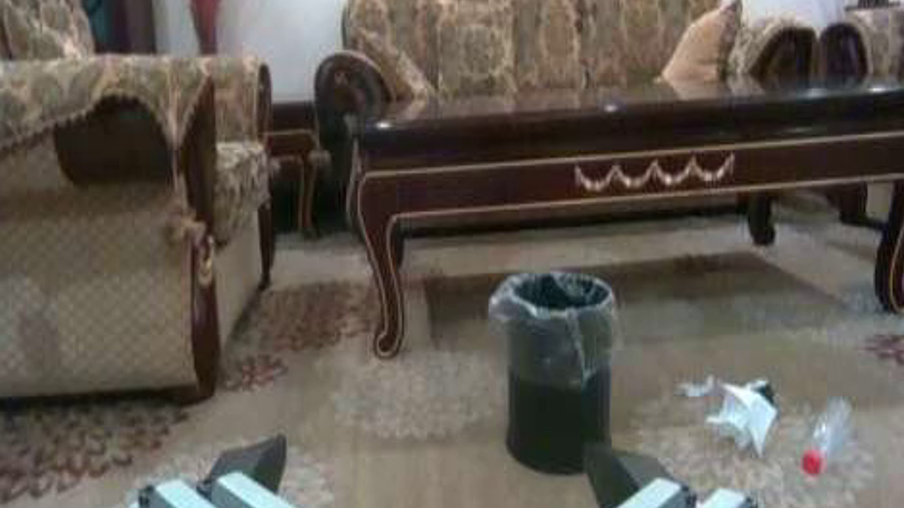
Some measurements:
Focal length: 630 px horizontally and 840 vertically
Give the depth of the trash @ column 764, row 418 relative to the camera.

Roughly 1.25 m from the viewpoint.

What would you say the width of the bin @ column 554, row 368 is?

That'd be about 0.20 m.

